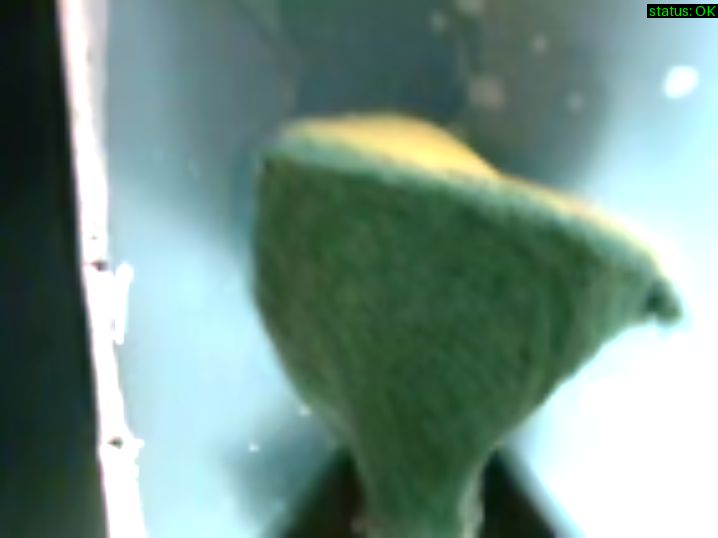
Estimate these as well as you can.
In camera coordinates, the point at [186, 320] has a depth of 11.7 centimeters.
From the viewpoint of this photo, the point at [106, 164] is 10.5 centimeters away.
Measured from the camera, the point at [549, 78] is 9.7 centimeters away.
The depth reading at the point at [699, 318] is 11.5 centimeters.
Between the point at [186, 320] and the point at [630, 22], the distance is 9.9 centimeters.
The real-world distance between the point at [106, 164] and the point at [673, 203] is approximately 10.5 centimeters.
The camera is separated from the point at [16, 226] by 9.5 centimeters.
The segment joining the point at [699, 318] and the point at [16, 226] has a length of 12.8 centimeters.
